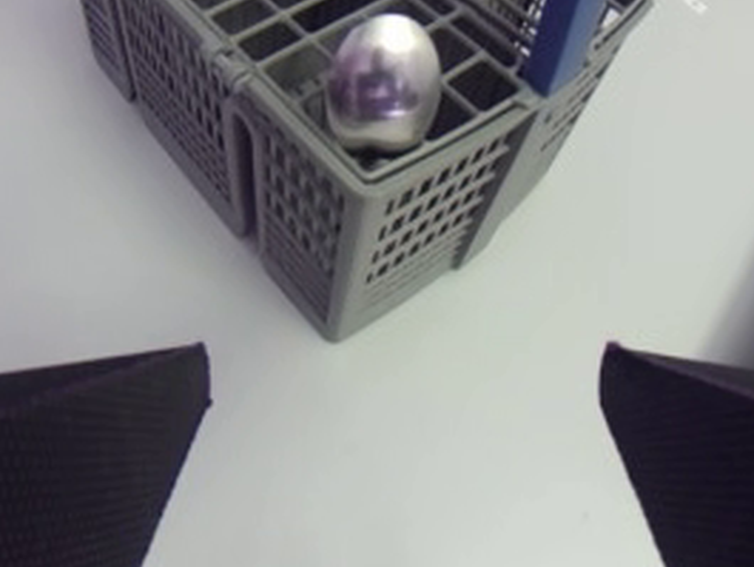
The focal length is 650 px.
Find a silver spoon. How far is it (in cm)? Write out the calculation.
Pixel: (385, 78)
Endpoints: (384, 15), (384, 152)
Size in pixels = 152 - 15 = 137 px
Physical size: about 3.4 cm
Distance from the camera = focal length * physical size / size in pixels = 650 * 3.4 / 137 = 16.1 cm
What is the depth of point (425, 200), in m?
0.191
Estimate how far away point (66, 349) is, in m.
0.233
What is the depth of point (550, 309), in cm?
28.3
